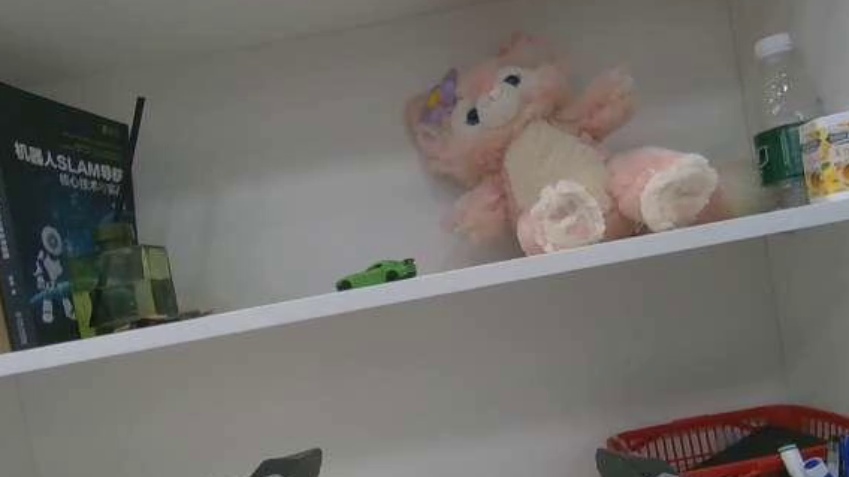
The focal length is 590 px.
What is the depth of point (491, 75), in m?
0.63
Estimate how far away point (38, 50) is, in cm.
63.7
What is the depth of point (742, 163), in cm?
66.1
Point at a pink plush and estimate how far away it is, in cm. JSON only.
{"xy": [547, 144], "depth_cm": 61.8}
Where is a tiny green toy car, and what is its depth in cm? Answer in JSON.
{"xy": [378, 272], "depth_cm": 57.2}
